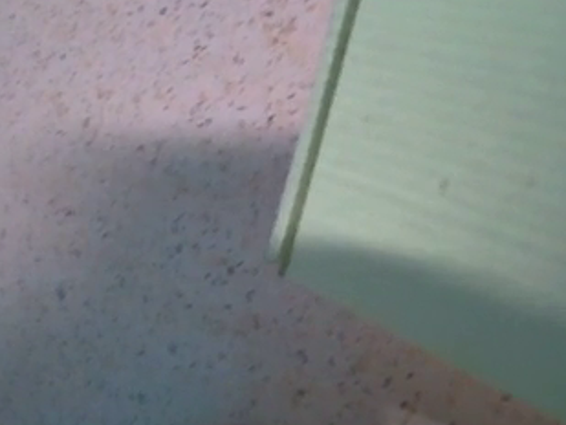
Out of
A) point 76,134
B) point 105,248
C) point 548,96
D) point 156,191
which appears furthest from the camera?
point 76,134

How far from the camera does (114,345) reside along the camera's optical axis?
281 mm

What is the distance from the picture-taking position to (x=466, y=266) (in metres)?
0.128

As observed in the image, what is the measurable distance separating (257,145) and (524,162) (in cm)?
12.2

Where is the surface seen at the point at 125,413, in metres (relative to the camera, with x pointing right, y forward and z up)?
(-0.059, 0.272, -0.076)

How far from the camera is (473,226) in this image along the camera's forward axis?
127 millimetres

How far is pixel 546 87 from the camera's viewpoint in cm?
11.9

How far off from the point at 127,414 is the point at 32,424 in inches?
2.99

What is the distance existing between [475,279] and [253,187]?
116 mm

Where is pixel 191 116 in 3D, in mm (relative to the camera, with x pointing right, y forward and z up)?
(-32, 258, 33)

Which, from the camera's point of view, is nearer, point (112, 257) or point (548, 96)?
point (548, 96)

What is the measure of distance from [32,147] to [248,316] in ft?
0.549

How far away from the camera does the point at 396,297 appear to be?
13.8 centimetres

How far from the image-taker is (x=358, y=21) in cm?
15.2

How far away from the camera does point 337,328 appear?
0.659 feet

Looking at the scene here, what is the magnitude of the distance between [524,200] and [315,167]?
0.166ft

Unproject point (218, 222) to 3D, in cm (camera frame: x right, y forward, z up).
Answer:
(-2.1, 24.2, -0.4)

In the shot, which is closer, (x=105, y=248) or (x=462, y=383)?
(x=462, y=383)

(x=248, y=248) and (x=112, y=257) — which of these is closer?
(x=248, y=248)

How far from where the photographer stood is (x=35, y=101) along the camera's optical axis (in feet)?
1.126

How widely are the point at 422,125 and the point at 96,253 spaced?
19.1 cm

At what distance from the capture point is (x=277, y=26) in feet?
0.755

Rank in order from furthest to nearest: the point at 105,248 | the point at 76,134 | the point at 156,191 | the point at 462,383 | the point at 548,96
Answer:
the point at 76,134, the point at 105,248, the point at 156,191, the point at 462,383, the point at 548,96
